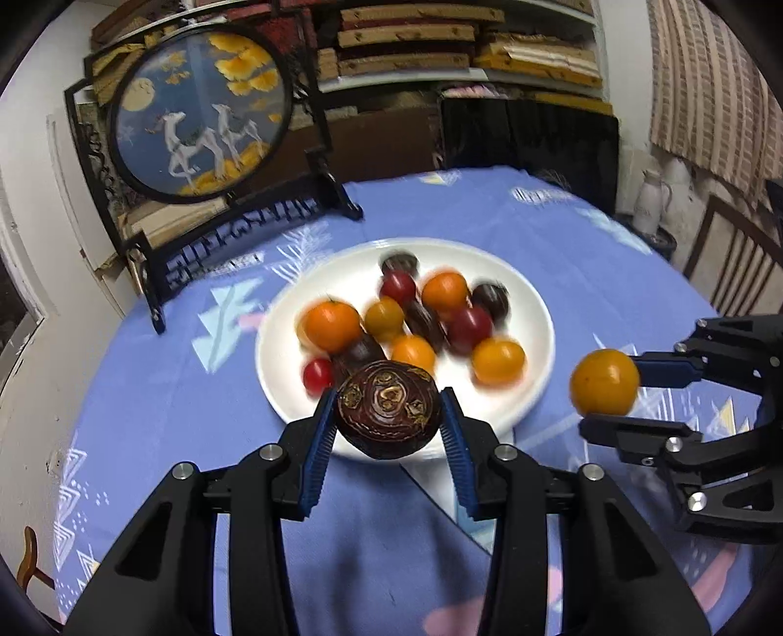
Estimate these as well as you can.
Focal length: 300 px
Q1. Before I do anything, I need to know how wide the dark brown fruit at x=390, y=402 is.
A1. Approximately 3.8 centimetres

